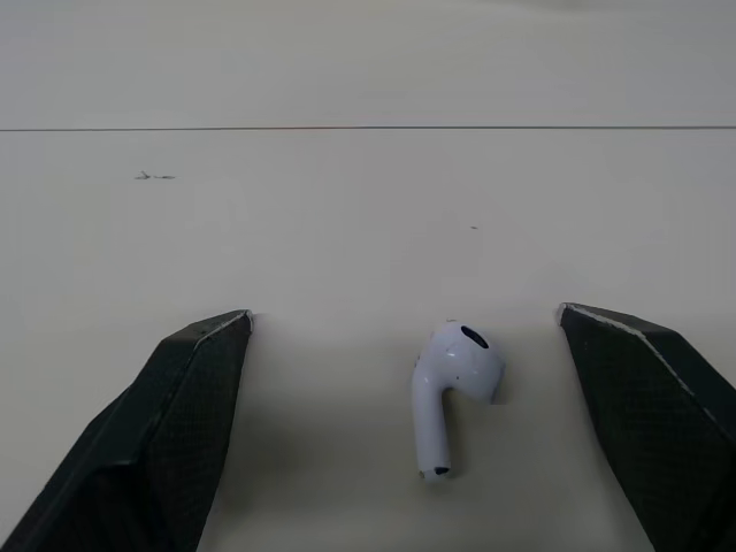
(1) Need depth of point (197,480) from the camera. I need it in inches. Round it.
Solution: Somewhere near 3 inches.
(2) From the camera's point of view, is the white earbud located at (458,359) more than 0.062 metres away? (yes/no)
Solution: yes
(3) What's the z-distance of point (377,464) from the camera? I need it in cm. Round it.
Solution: Roughly 9 centimetres from the viewpoint.
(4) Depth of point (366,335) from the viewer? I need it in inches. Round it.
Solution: 4 inches from the camera.
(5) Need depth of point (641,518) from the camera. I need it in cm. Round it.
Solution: Approximately 7 centimetres.
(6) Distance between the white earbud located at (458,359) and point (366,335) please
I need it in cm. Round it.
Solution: Around 2 centimetres, point to point.
